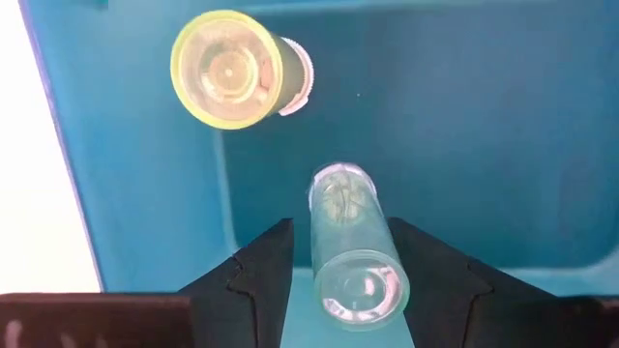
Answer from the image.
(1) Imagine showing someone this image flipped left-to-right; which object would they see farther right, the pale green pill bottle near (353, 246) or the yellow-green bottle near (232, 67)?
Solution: the yellow-green bottle
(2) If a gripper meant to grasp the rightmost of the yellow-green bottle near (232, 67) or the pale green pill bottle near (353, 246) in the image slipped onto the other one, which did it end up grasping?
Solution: the yellow-green bottle
